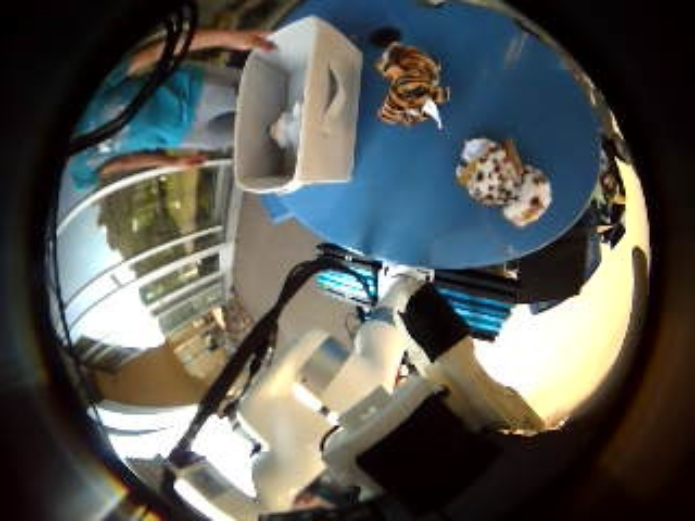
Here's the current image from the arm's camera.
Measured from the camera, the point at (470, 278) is 32.3 cm away.
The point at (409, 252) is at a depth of 34.5 cm.
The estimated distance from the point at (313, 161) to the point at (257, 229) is 217.0 cm.
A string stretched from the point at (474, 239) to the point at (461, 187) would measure 10.0 cm.
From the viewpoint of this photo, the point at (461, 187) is 24.2 cm away.
